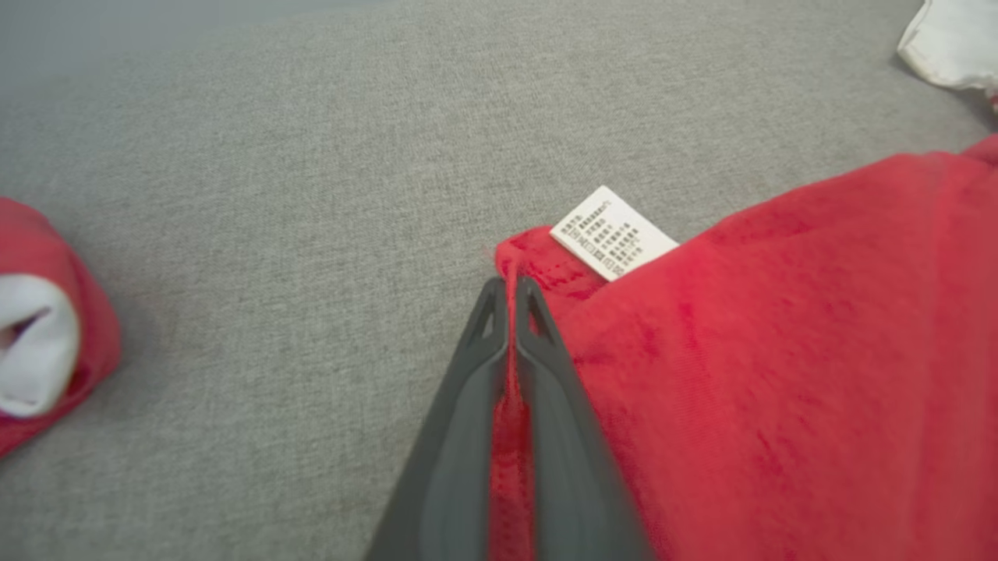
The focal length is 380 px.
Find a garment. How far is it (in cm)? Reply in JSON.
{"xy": [74, 329], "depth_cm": 7.5}
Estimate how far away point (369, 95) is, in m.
0.164
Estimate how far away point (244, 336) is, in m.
0.106
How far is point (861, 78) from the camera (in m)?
0.162
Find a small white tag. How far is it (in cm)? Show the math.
Pixel: (604, 232)
Edge pixels: (575, 208), (643, 263)
Apparent size = √((643 - 575)² + (263 - 208)²) = 87 px
Actual size ≈ 2.7 cm
Distance = focal length · actual size / apparent size = 380 · 2.7 / 87 = 11.8 cm
